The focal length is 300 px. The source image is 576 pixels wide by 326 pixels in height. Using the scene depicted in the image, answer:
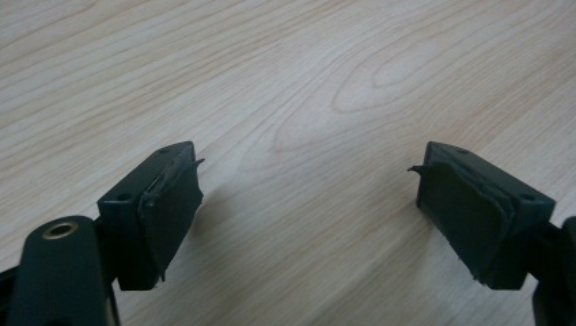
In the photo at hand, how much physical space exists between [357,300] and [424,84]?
0.094 m

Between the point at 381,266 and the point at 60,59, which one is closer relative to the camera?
the point at 381,266

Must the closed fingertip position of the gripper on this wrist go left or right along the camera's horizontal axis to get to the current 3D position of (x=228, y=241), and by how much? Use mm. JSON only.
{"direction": "left", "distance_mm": 32}

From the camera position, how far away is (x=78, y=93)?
13.4 cm

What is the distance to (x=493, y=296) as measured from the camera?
93 millimetres

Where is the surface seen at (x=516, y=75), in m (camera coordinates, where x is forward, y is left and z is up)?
(0.130, -0.102, 0.039)

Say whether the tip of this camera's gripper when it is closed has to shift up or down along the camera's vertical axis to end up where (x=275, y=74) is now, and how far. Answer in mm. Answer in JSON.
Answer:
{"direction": "up", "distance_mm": 43}

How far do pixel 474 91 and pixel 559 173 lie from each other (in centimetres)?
4.5

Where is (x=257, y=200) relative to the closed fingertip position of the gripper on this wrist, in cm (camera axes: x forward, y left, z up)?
(0.4, 2.2, -1.3)

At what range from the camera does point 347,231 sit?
0.111 metres

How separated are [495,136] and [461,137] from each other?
14 mm

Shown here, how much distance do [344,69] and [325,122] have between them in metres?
0.029

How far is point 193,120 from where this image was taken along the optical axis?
12.8cm

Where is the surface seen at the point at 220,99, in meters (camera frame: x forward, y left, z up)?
(0.131, 0.030, 0.028)

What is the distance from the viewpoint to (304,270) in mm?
106

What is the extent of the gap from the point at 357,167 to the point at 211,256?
66mm

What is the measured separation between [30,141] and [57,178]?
0.076 feet

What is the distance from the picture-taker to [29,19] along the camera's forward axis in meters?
0.151

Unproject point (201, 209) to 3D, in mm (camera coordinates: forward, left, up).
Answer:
(115, 34, -18)

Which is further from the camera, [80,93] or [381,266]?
[80,93]

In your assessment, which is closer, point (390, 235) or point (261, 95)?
point (390, 235)

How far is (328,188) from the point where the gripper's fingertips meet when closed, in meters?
0.011

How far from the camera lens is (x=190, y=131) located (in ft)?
0.415

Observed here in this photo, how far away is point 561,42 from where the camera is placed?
0.136m

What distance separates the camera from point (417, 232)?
11.0 cm
